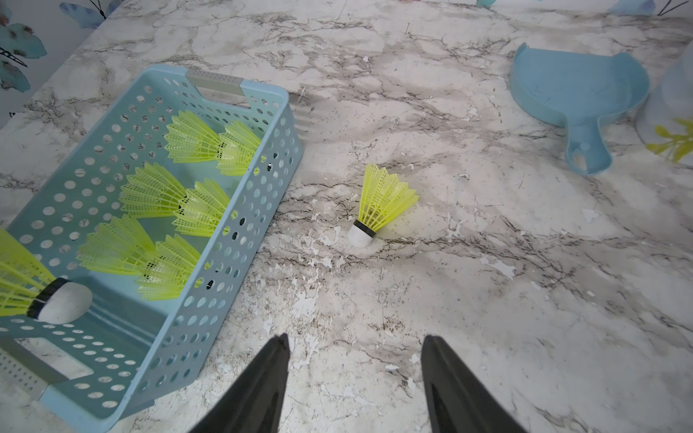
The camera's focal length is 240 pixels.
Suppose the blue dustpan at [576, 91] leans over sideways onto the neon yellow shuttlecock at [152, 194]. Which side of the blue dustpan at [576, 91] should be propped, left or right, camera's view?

Left.

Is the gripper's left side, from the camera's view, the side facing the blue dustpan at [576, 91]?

No.

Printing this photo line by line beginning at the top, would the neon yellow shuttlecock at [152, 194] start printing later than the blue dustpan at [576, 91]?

Yes.

